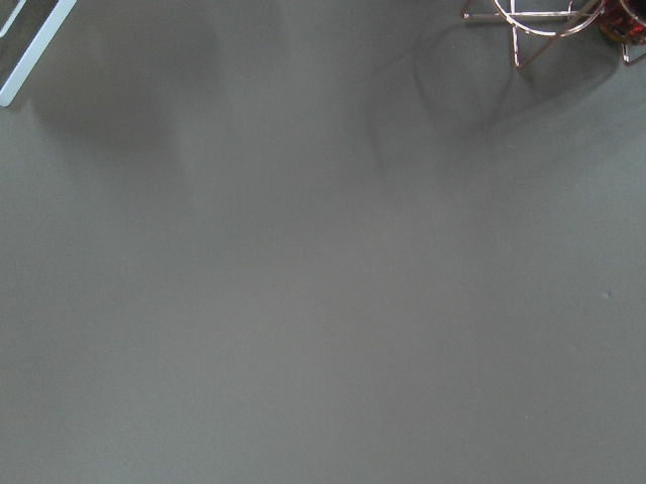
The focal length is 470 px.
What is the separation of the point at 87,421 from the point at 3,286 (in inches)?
4.82

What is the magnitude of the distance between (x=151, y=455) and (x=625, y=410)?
14.38 inches

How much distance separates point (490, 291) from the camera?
36.5 cm

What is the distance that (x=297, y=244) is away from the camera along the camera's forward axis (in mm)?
365

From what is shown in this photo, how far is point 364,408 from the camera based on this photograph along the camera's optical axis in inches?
14.14

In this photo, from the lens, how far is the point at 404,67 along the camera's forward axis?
14.64 inches

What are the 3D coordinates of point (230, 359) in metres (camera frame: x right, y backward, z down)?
(-0.071, -0.360, 0.088)

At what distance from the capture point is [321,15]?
0.373 meters

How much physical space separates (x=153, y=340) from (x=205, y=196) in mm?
118

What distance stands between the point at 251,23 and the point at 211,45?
0.037 metres

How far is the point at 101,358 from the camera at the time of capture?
35.9cm

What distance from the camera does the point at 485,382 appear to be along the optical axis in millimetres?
361

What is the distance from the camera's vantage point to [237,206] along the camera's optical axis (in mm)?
365

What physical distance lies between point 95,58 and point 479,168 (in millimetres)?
315

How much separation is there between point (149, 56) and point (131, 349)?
0.229 metres

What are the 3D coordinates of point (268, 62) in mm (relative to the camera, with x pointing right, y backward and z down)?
(-43, -371, -145)

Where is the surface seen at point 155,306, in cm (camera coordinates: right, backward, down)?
(-12.9, -36.1, 4.7)

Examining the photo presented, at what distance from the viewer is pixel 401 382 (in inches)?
14.19
